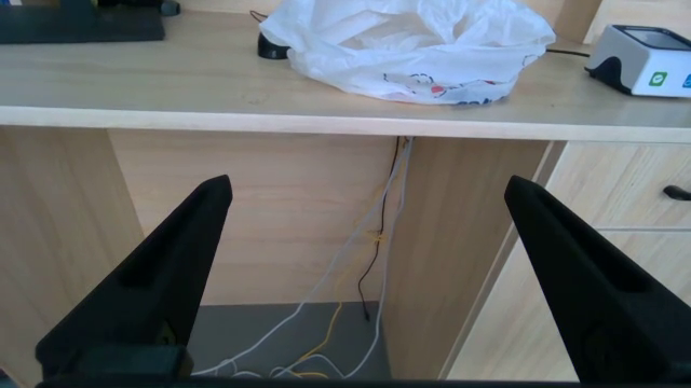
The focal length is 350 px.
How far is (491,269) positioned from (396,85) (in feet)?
1.079

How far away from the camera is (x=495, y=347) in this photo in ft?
2.105

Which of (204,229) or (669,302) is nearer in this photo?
(669,302)

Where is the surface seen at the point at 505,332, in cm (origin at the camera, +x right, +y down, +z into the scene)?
(28.4, 22.9, 61.3)

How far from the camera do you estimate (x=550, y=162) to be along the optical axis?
419 mm

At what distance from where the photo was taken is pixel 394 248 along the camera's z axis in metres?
1.046

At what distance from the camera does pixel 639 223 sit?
0.500 metres

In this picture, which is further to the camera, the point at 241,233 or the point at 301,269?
the point at 301,269

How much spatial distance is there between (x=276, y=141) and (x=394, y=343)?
2.247ft

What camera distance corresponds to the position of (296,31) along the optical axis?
1.204 ft

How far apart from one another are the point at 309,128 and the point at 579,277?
313 mm

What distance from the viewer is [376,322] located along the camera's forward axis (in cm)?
120.8

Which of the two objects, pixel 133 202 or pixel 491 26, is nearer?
pixel 491 26

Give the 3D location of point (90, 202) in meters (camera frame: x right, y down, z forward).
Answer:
(-0.555, 0.001, 0.770)

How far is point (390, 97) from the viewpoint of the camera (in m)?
0.399

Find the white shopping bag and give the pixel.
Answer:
(420,49)

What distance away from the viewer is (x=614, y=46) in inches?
18.96

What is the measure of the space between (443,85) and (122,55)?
0.417 metres
